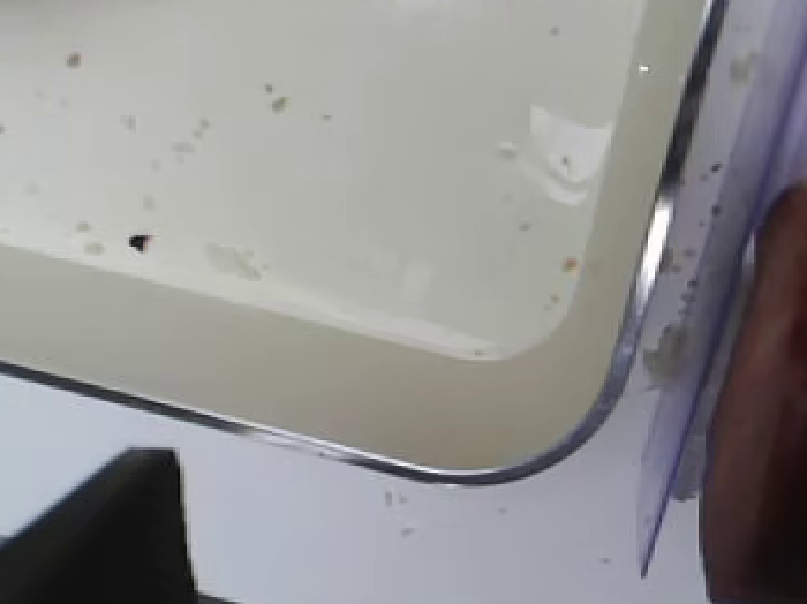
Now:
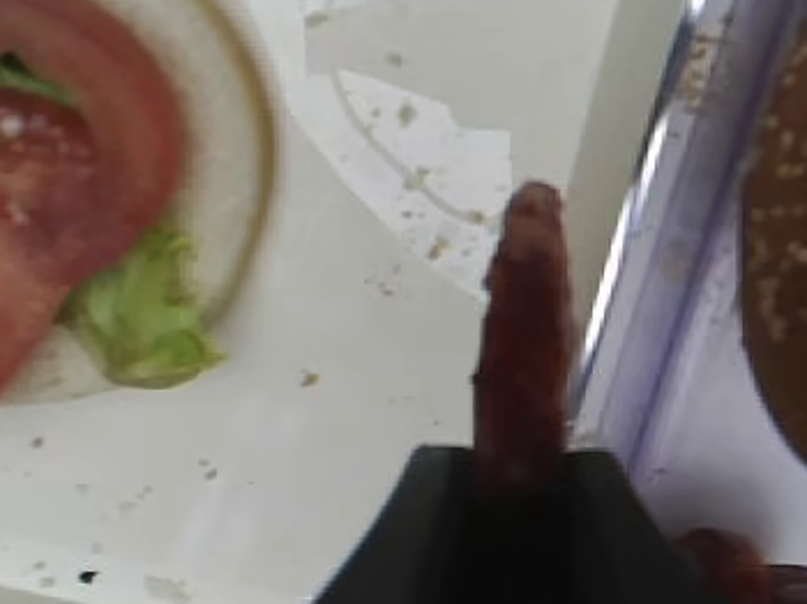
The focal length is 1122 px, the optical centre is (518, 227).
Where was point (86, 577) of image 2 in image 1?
[137, 242]
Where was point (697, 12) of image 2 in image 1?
out of view
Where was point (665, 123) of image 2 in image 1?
out of view
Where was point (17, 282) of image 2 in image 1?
out of view
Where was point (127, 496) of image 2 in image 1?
[180, 135]
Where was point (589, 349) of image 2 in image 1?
out of view
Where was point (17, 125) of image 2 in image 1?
out of view
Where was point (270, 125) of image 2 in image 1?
out of view
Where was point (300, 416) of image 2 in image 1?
[383, 21]
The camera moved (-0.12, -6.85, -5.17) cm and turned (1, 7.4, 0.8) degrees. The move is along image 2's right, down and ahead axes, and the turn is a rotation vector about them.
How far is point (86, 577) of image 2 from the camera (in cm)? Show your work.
Match in image 1: (137, 242)
Lens distortion: small
Without the rotation = (137, 242) rotated by (-1, -7.4, -0.8) degrees = (-33, 270)
Parallax in y = 270 − 577 = -307 px
Pixels from centre = 270 − 227 = 43 px
Depth = (focal length × move down − pixels from centre × move ahead) / parallax = (1122 × (-6.85) − 43 × (-5.17)) / (-307) = (-7685.7 − (-222.31)) / (-307) = -7463.39 / (-307) = 24.3 cm
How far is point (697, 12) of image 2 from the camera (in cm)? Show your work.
Match in image 1: out of view, so can't triangulate
Depth ≈ 19.9 cm
